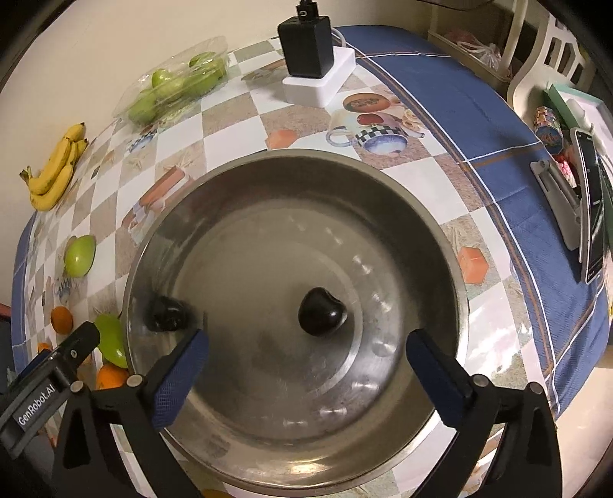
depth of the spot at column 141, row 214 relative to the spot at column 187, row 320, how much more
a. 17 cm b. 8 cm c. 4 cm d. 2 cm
c.
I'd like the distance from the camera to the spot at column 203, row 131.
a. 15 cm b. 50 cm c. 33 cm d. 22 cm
d.
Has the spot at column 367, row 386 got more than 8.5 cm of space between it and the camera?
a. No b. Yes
b.
